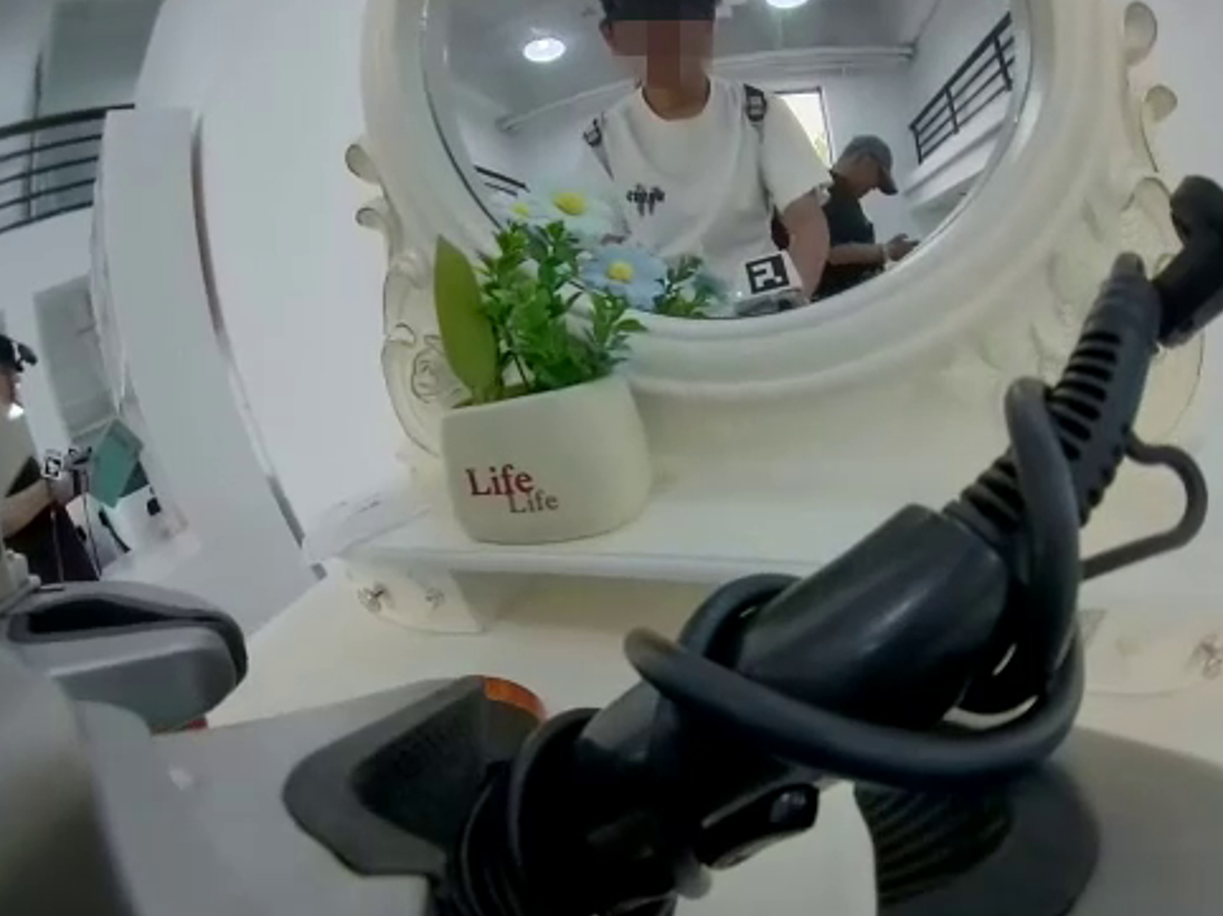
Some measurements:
Measured along its longest side, the small white plant pot located at (544, 468) is about 0.11 m.
The small white plant pot located at (544, 468) has a width of 0.07 m.
